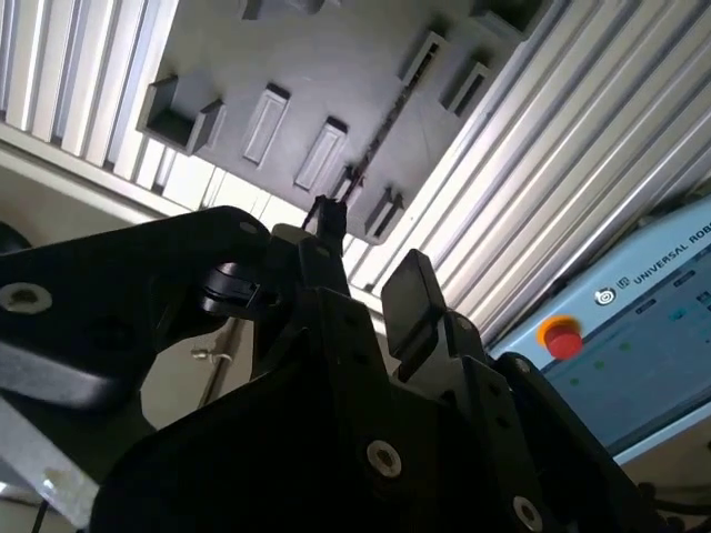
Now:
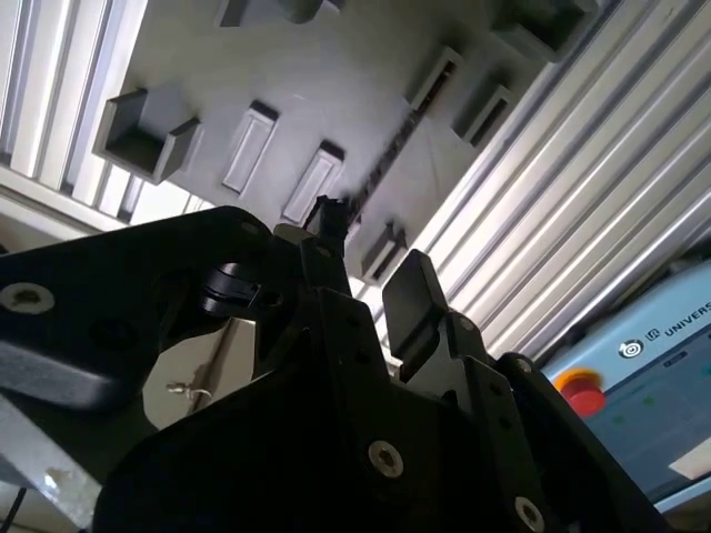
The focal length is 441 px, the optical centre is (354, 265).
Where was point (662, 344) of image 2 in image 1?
[632, 292]
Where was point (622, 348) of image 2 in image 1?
[597, 295]
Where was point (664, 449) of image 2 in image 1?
[641, 392]
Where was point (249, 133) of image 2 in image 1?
[265, 111]
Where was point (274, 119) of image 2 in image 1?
[287, 98]
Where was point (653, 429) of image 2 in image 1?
[630, 373]
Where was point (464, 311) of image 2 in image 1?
[457, 268]
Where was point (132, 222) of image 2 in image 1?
[165, 193]
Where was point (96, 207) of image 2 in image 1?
[133, 180]
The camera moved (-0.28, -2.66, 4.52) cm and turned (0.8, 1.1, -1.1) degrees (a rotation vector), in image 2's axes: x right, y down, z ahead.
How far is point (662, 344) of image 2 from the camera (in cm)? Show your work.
Match in image 1: (632, 292)
Lens distortion: small
Without the rotation = (632, 292) rotated by (-0.8, -1.1, 1.1) degrees = (620, 303)
Shift in x = 620 - 662 = -42 px
Pixels from centre = 620 - 354 = 266 px
Depth = (focal length * move right - pixels from centre * move ahead) / shift = (441 * (-0.28) - 266 * 4.52) / (-42) = (-123.48 - 1202.32) / (-42) = -1325.8 / (-42) = 31.6 cm
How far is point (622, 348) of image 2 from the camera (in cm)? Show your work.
Match in image 1: (597, 295)
Lens distortion: small
Without the rotation = (597, 295) rotated by (-0.8, -1.1, 1.1) degrees = (586, 305)
Shift in y = 305 - 348 = -43 px
Pixels from centre = 305 - 265 = 40 px
Depth = (focal length * move down - pixels from centre * move ahead) / shift = (441 * (-2.66) - 40 * 4.52) / (-43) = (-1173.06 - 180.8) / (-43) = -1353.86 / (-43) = 31.5 cm
